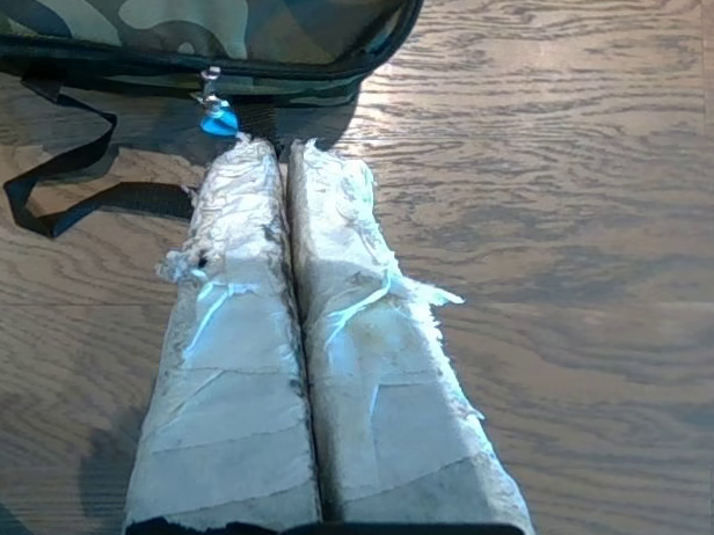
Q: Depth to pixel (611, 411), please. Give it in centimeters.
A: 63.0 centimeters.
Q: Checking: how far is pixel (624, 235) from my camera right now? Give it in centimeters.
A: 62.5 centimeters.
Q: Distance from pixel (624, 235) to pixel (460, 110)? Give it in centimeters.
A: 15.9 centimeters.
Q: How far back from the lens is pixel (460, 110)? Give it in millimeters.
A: 604 millimeters.
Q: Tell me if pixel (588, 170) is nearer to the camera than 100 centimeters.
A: Yep.
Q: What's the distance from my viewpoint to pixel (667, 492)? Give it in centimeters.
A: 63.9 centimeters.
